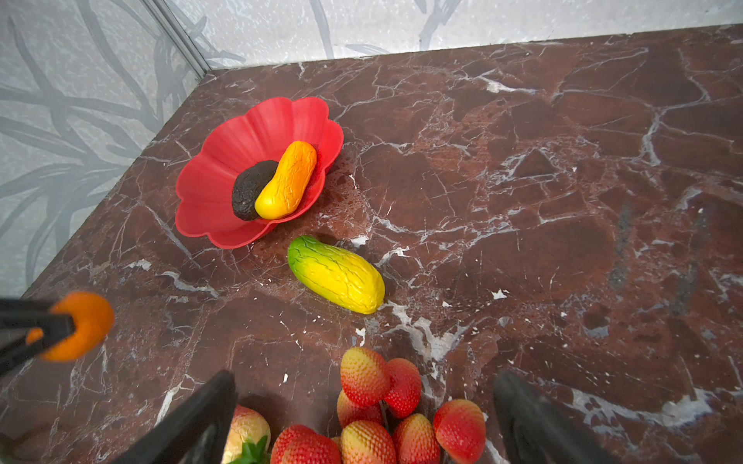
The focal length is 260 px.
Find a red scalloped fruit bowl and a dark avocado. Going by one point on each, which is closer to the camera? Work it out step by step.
Red scalloped fruit bowl: pixel (254, 137), depth ≈ 43.6 cm
Dark avocado: pixel (256, 176), depth ≈ 34.7 cm
Compare the depths: 34.7 < 43.6
Answer: dark avocado
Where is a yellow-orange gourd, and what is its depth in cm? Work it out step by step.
Pixel: (279, 198)
Edges: (267, 219), (311, 145)
Size in the image = √((311 − 267)² + (219 − 145)²) = 86 px
Actual size ≈ 11.8 cm
Distance from the camera = focal length × actual size / size in the image = 260 × 11.8 / 86 = 35.7 cm
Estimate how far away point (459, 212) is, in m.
0.303
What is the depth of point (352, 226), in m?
0.332
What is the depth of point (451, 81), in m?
0.412
